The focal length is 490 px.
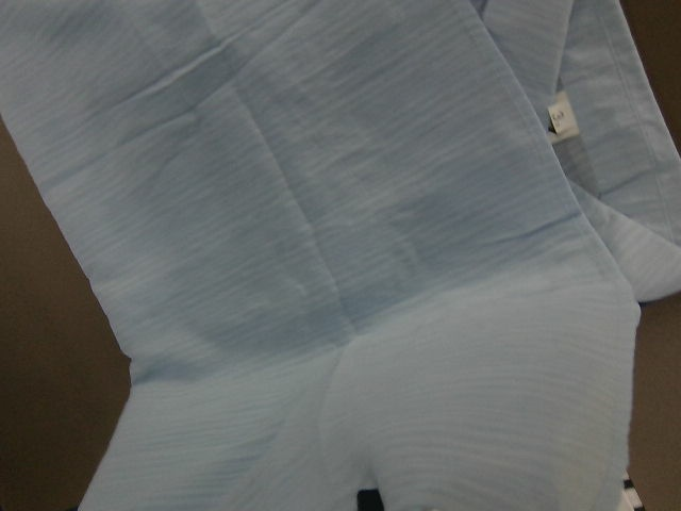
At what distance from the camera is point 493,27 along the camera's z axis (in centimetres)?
28.2

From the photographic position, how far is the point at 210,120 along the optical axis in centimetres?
33.3

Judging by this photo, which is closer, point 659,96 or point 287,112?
point 659,96

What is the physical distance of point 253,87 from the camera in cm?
32.3

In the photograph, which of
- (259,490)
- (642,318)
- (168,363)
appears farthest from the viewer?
(168,363)

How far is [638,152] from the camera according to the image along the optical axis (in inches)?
10.84

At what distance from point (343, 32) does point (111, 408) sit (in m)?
0.337

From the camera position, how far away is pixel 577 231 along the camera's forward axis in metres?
0.291

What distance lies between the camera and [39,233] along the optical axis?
15.28 inches

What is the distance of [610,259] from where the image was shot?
0.946 ft

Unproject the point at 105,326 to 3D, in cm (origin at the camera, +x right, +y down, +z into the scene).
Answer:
(-18.6, 5.7, 38.7)

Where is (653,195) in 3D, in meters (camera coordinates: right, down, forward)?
(0.176, -0.033, 0.277)

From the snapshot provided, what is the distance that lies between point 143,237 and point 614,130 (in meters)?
0.316

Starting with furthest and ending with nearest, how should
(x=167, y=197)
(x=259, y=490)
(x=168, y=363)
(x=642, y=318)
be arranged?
(x=168, y=363), (x=167, y=197), (x=642, y=318), (x=259, y=490)

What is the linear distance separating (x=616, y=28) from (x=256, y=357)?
0.303m

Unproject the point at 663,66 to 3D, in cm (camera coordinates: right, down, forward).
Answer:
(17.4, -10.2, 26.5)

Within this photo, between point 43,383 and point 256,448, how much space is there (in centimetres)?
23.5

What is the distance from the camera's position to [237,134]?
0.330 m

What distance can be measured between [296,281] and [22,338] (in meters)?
0.252

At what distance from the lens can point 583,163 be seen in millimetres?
283

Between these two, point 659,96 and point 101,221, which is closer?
point 659,96

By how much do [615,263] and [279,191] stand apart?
0.212 metres

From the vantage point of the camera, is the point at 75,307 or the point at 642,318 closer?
the point at 642,318
